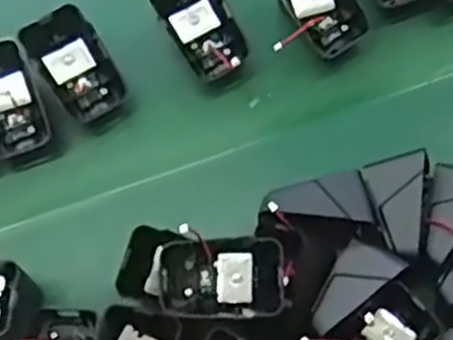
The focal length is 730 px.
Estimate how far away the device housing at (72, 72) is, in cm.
47.5
